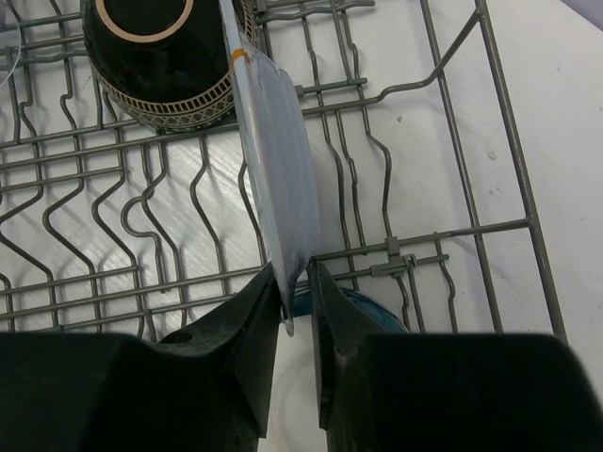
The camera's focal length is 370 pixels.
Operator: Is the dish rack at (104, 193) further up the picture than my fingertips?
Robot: Yes.
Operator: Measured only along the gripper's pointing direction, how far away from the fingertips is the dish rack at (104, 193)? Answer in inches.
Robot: 3.9 inches.
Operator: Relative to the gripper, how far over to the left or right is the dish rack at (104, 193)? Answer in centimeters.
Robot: Left by 13.8 centimeters.
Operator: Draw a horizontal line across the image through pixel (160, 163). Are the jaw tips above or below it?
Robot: Below.
